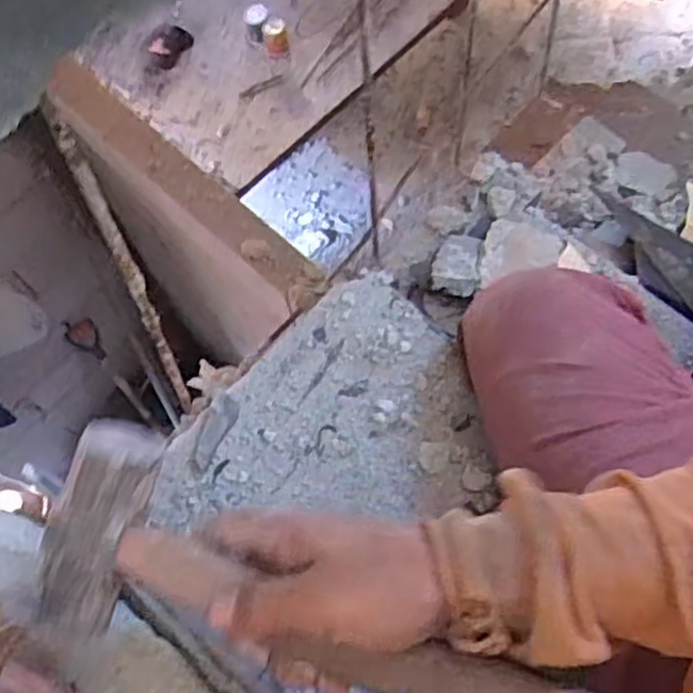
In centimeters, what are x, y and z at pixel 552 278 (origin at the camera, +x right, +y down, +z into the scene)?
(15.3, -5.0, 54.7)

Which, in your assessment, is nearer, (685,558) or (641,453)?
(685,558)

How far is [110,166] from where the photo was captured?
5.653 ft

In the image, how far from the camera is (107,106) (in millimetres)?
1600

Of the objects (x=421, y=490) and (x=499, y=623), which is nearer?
(x=499, y=623)

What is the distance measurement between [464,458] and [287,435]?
0.471 ft

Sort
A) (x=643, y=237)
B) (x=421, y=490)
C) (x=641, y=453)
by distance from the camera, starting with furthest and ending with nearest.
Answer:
(x=643, y=237) → (x=421, y=490) → (x=641, y=453)

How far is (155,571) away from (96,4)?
23.8 centimetres

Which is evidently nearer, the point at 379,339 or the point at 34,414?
the point at 379,339

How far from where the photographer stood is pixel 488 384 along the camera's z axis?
558 mm

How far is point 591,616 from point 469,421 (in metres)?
0.283

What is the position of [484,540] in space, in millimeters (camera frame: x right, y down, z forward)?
(60, 83, 317)

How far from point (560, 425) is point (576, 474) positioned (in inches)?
1.35

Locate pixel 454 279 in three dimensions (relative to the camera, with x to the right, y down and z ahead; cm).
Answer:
(11.2, -6.8, 75.9)

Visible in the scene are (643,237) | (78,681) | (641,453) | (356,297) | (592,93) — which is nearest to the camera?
(78,681)

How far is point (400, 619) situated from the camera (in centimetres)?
30.5

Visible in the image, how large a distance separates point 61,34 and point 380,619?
25.1 cm

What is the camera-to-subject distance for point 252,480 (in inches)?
23.38

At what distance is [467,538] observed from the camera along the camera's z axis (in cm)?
31.8

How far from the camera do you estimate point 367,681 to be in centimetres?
32.9

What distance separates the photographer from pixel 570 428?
0.485 m

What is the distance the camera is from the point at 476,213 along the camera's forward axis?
0.862 metres

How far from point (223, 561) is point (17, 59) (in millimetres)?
225
